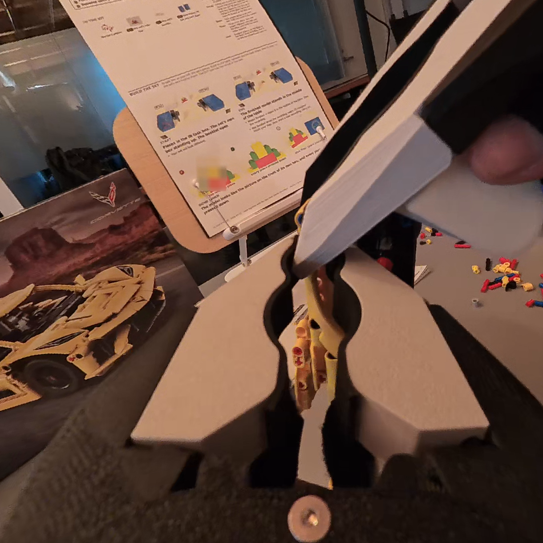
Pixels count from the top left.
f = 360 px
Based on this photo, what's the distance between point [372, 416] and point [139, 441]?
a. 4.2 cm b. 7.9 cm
a

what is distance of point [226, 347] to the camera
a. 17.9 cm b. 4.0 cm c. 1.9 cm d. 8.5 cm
d

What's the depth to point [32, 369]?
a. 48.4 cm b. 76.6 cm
a

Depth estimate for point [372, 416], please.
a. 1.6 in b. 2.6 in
b

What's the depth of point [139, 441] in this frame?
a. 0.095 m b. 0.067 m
b

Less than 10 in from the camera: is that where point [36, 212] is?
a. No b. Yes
a

